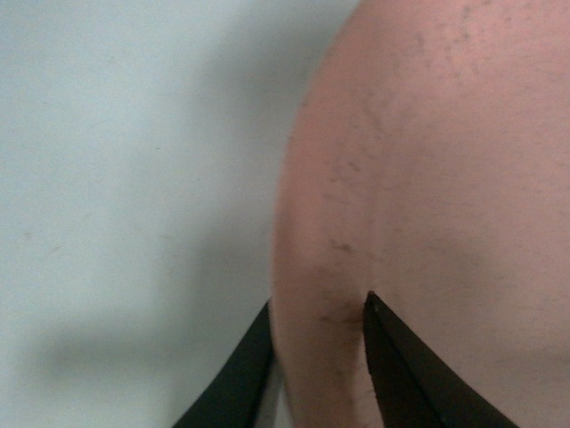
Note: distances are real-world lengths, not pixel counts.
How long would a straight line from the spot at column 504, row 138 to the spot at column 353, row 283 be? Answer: approx. 6.9 centimetres
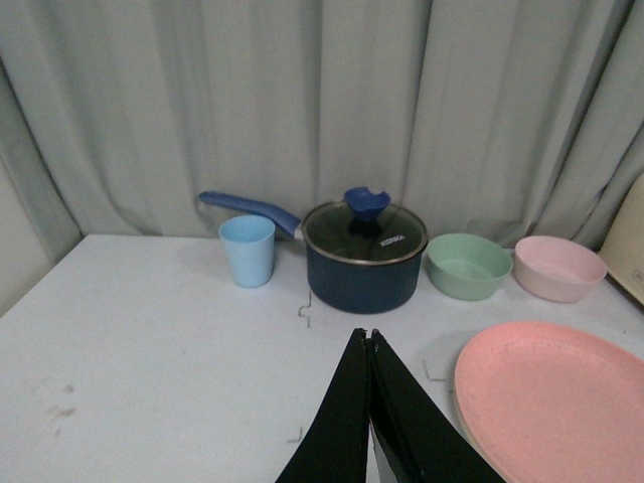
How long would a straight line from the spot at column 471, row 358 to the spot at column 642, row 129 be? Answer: approx. 39.4 centimetres
